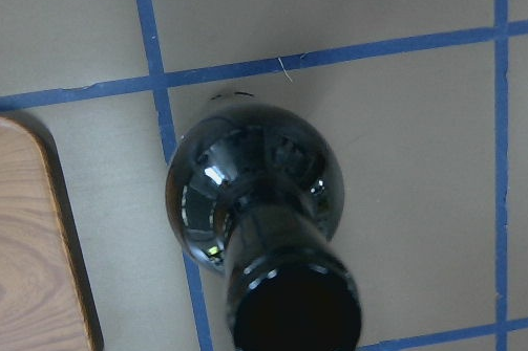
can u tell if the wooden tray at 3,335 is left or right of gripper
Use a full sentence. The wooden tray at 3,335 lies to the gripper's left.
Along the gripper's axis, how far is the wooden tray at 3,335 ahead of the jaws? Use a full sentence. The remaining forward travel before the fingers are even with the wooden tray at 3,335 is 197 millimetres.
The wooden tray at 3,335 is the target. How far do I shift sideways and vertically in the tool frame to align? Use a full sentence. To center the wooden tray at 3,335 on the tool axis, the gripper moves 201 millimetres left and 102 millimetres down.
